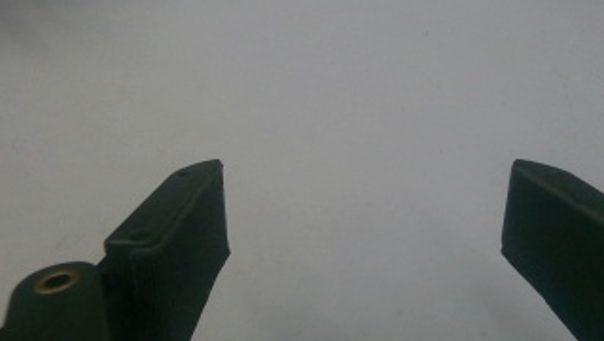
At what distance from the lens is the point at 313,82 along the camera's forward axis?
254 millimetres

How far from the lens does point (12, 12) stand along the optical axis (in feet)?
1.116

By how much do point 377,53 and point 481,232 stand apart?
14.9 cm

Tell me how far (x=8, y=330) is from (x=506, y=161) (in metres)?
0.202

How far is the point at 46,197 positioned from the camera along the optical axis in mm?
196

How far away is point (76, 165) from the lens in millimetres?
211

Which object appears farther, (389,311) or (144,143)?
(144,143)

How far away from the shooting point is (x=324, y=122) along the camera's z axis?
8.93 inches

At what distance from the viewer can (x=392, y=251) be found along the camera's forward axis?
0.549 ft

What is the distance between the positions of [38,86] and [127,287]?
248 millimetres

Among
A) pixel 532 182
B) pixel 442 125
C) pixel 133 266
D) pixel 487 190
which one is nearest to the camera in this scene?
pixel 133 266

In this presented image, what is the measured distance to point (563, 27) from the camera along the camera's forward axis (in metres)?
0.289

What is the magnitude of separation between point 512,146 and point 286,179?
0.117m

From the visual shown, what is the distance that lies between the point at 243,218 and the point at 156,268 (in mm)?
117

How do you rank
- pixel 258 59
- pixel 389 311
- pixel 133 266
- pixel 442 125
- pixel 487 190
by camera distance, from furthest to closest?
1. pixel 258 59
2. pixel 442 125
3. pixel 487 190
4. pixel 389 311
5. pixel 133 266

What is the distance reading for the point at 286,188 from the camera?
194mm

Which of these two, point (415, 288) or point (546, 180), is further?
point (415, 288)

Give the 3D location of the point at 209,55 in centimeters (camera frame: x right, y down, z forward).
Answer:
(-6.3, -7.8, 28.1)

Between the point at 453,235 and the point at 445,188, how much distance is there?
0.088ft

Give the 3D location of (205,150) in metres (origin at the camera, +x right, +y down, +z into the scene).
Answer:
(-0.049, -0.010, 0.214)

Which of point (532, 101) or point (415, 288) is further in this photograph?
point (532, 101)

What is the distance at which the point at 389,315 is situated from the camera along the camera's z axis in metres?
0.149

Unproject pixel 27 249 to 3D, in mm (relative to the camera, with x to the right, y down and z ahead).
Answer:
(-114, 33, 176)
